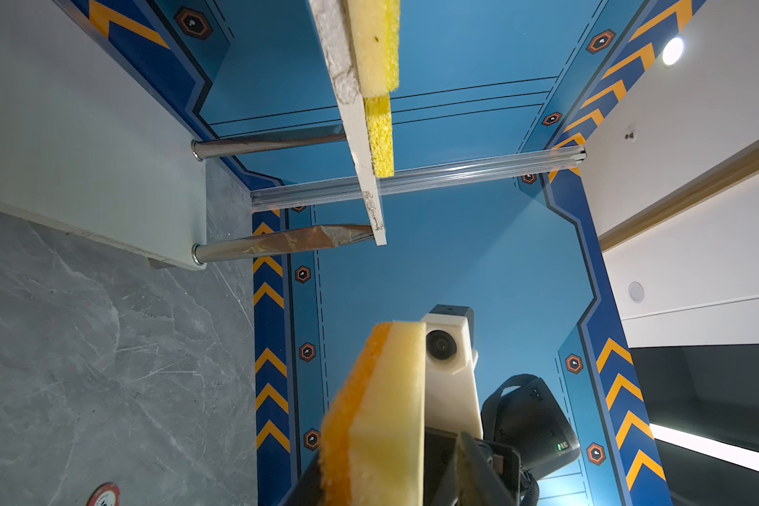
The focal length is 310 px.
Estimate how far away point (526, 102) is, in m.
0.701
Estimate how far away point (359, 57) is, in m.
0.150
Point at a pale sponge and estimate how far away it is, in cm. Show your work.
Location: (374, 422)
Opposite edges: (320, 438), (422, 440)
Span in the image = sqrt((422 - 320)^2 + (440 - 438)^2) = 102 px
Actual span ≈ 2.3 cm
Depth = focal length * actual span / span in the image = 310 * 2.3 / 102 = 7.0 cm
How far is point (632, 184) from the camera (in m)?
2.065
